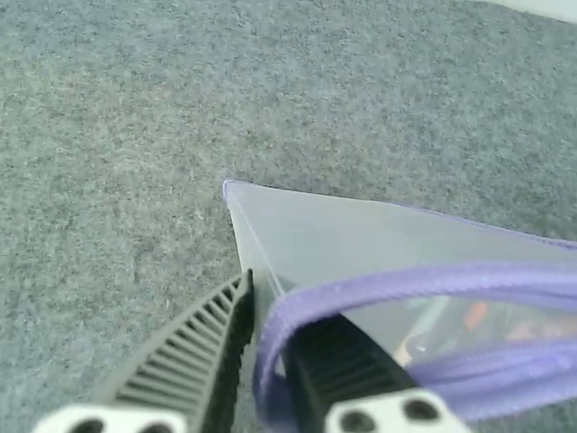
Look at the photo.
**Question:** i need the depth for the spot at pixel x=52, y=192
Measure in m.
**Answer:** About 0.282 m.

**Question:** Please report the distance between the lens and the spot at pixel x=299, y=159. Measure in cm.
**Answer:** About 33.8 cm.

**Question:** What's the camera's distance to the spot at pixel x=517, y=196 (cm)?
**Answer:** About 37.9 cm.

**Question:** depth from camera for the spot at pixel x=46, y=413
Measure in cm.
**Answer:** About 23.6 cm.

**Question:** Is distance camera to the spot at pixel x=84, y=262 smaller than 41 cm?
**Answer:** Yes.

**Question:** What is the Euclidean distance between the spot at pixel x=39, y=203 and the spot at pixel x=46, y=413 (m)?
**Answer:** About 0.133 m.

